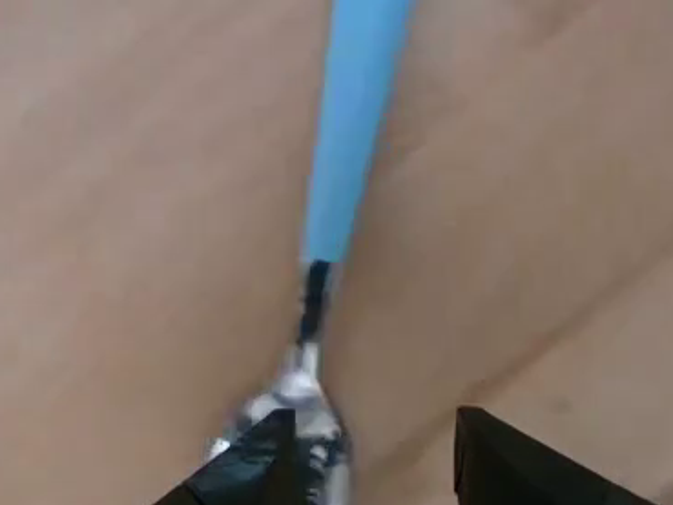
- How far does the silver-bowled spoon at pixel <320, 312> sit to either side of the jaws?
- 0.9 centimeters to the left
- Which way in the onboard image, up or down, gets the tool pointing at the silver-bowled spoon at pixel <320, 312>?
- up
